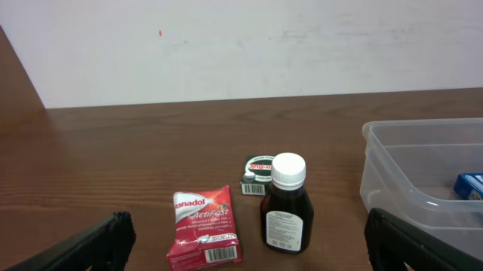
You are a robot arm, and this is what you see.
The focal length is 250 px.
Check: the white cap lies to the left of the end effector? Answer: No.
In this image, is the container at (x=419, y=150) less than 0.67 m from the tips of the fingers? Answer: Yes.
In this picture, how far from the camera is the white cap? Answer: The white cap has a depth from the camera of 0.214 m.
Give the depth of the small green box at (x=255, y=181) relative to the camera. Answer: The camera is separated from the small green box by 0.325 m.
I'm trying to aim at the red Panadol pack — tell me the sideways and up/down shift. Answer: For a straight-on approach to the red Panadol pack, shift the end effector 0.036 m left and 0.129 m down.
